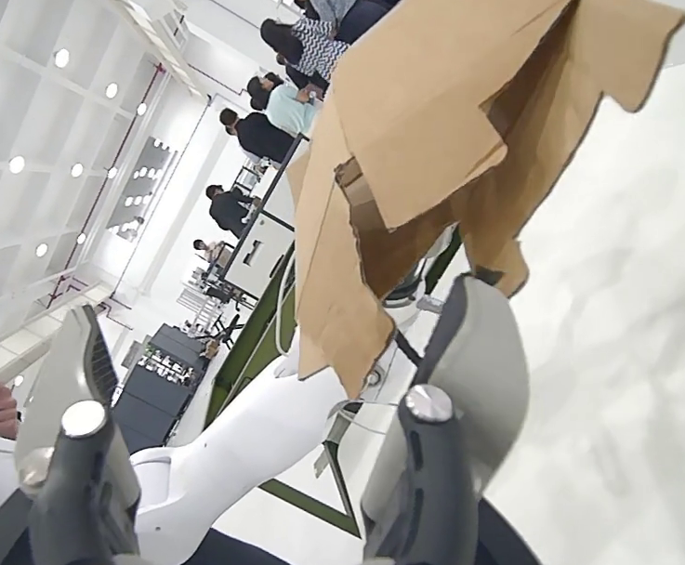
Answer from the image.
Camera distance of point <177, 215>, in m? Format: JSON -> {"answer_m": 5.832}
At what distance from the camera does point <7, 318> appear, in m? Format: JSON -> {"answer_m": 5.004}
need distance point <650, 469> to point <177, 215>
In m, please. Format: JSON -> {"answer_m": 6.138}
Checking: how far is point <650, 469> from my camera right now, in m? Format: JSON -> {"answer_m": 0.297}
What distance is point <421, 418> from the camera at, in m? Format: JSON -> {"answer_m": 0.087}
